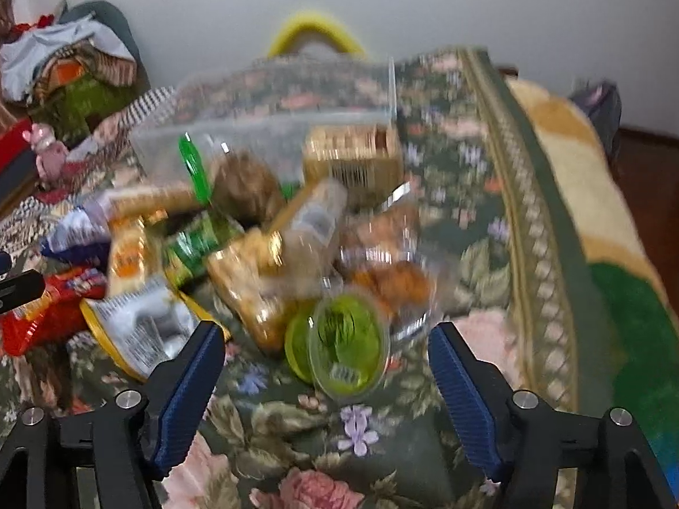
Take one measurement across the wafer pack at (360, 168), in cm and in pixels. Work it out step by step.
Actual span ≈ 7.6 cm
Edge pixels: (303, 170), (403, 167)
Span in pixels = √((403 - 303)² + (170 - 167)²) = 100 px
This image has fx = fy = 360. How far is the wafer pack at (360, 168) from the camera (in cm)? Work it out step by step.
Distance from the camera = focal length × actual span / span in pixels = 360 × 7.6 / 100 = 27.4 cm
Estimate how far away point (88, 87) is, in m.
1.253
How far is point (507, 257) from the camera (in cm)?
22.6
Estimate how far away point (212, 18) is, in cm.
132.6
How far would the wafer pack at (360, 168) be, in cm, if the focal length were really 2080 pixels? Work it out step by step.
Distance from the camera = focal length × actual span / span in pixels = 2080 × 7.6 / 100 = 158.1 cm
